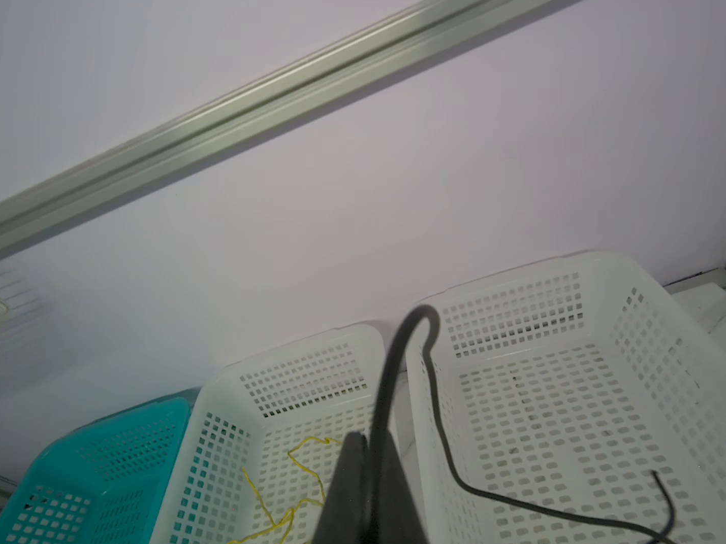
In the real scene, the surface at (711,170) and the surface at (432,219) are separated by 12.2 in, point to point.
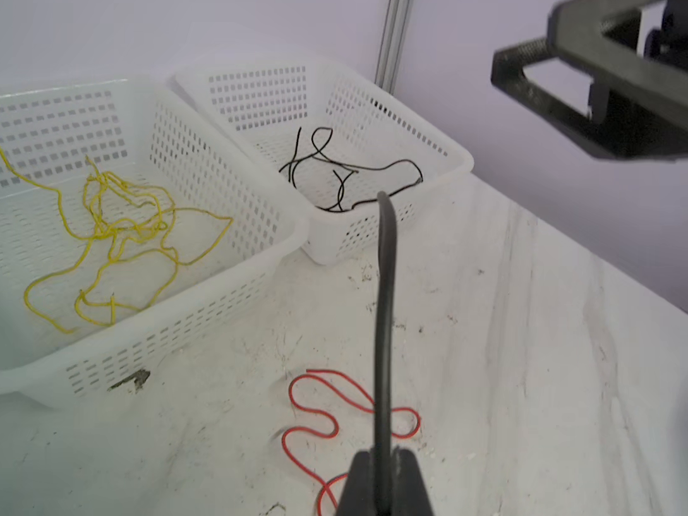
In the real scene, the surface at (104,210) and the surface at (516,72) are separated by 18.9 in, point to point.
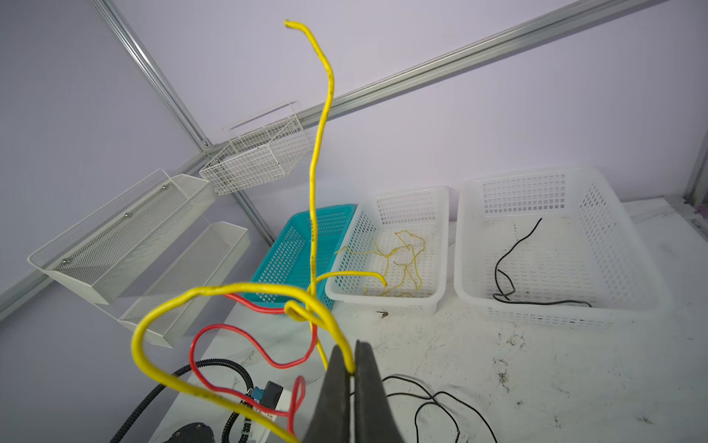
In the real scene, the surface at (57,125) and the surface at (190,237) are separated by 14.2 in, point to point.
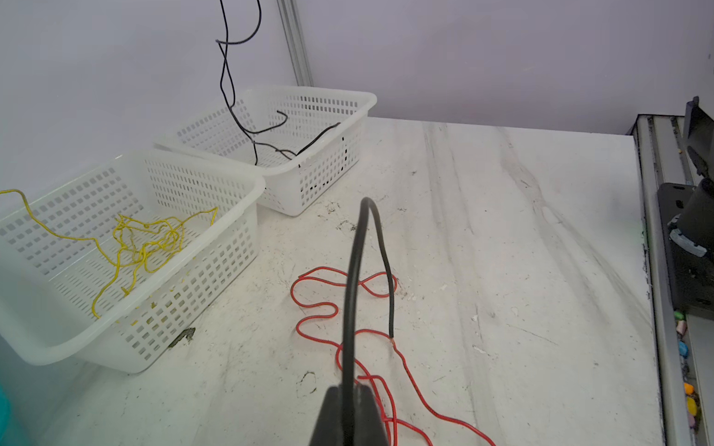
In the real scene, the surface at (431,288) and the surface at (631,24) are separated by 20.4 in, point to point.
